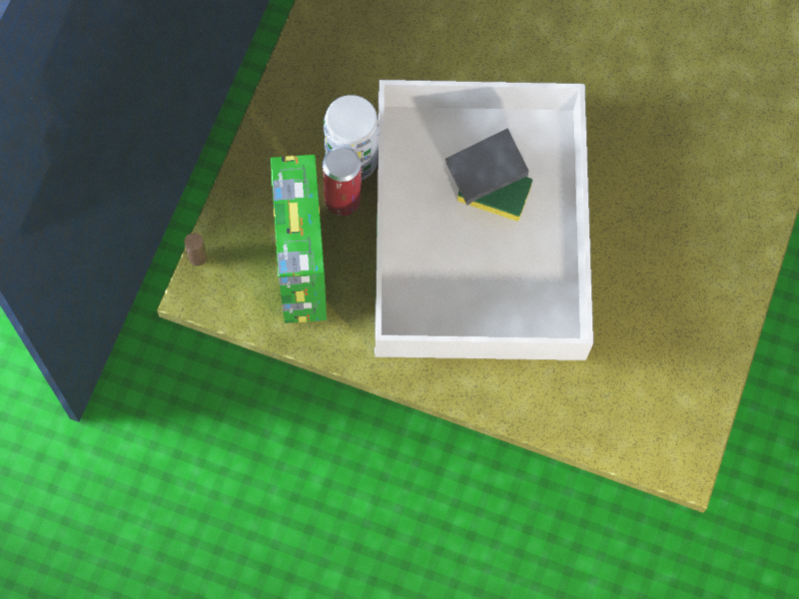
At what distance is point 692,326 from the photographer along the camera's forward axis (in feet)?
7.692

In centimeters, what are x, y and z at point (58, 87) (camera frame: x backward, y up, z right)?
(-244.7, 31.8, -51.2)

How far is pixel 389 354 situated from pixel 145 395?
1.062m

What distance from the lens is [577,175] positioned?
2.392 metres

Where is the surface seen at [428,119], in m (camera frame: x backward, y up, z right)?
(-2.442, 0.270, 0.044)

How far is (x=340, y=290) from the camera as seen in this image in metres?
2.350

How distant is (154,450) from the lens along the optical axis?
3.207 meters

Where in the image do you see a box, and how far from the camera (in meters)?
(299, 239), 2.165 meters

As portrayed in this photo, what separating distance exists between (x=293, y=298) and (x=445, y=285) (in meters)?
0.245

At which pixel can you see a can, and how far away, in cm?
[342, 181], 226.6 cm

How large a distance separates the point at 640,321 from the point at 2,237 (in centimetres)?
95.2

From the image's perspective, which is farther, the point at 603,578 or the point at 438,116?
the point at 603,578

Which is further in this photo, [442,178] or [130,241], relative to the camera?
[130,241]

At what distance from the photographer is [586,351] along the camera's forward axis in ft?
7.505

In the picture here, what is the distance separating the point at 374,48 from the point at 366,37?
2.2cm

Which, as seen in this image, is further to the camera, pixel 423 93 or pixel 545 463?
pixel 545 463

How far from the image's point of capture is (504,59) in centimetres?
248.3

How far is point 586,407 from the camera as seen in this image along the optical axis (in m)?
2.300

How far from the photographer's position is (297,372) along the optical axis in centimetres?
326.8
